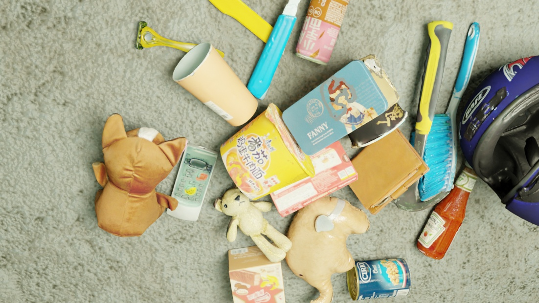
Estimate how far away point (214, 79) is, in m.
0.66
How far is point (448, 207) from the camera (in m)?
0.84
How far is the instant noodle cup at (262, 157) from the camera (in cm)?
73.4
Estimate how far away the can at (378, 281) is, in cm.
88.3
